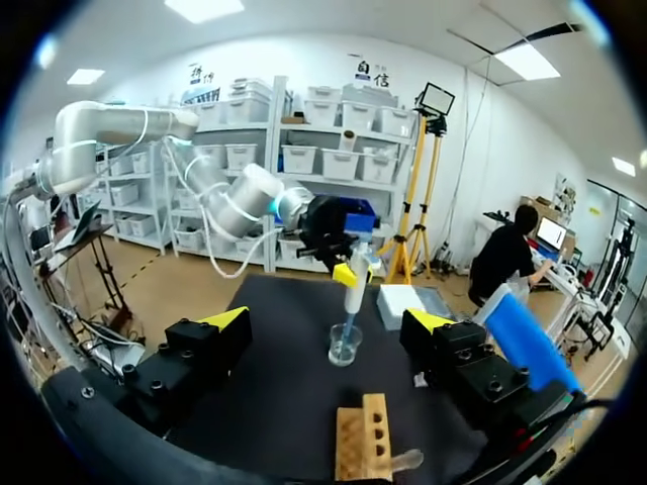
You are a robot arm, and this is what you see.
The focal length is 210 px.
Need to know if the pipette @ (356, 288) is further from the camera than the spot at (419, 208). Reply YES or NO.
NO.
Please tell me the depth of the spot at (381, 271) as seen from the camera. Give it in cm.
209 cm.
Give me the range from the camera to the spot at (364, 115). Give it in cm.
151 cm.
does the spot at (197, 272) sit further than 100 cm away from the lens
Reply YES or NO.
YES.
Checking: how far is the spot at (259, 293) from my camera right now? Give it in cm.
61 cm.
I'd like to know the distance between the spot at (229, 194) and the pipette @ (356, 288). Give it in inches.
13 in.
